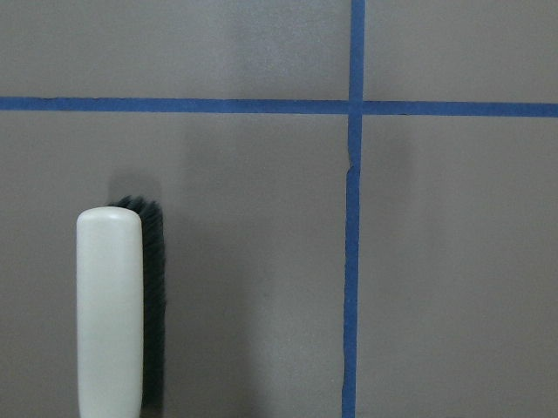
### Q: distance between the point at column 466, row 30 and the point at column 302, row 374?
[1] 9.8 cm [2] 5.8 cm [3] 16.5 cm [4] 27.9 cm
4

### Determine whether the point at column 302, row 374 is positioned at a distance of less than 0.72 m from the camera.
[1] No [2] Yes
2

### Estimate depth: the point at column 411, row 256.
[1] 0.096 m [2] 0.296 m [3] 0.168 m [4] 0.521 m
2

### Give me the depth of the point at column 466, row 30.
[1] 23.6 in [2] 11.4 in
2

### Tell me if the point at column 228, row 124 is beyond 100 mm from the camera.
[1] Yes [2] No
1

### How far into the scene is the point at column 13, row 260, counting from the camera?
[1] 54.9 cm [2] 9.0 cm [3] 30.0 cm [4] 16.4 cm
3

